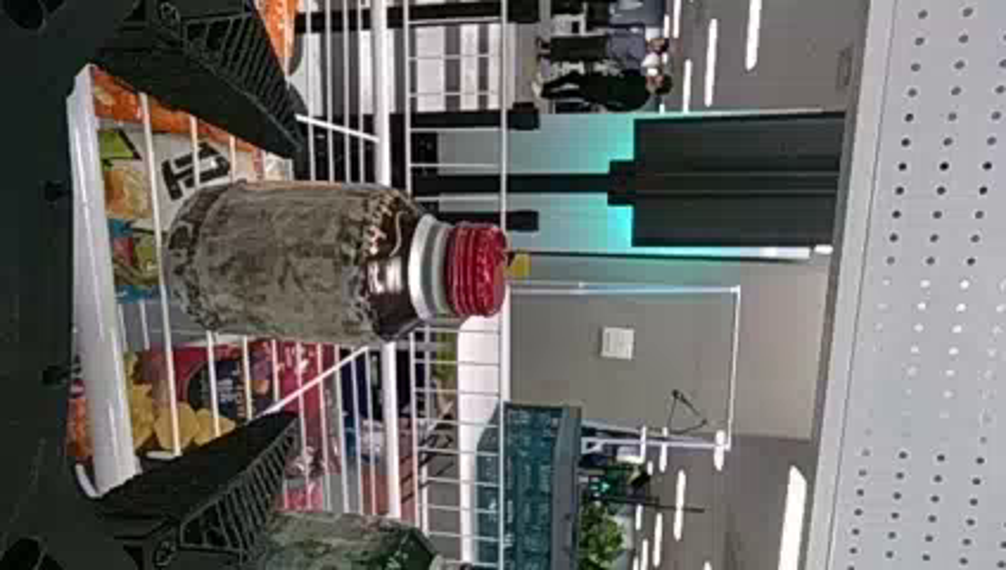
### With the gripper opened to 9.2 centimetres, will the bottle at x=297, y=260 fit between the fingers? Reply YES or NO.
YES

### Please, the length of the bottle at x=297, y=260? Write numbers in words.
thirteen centimetres

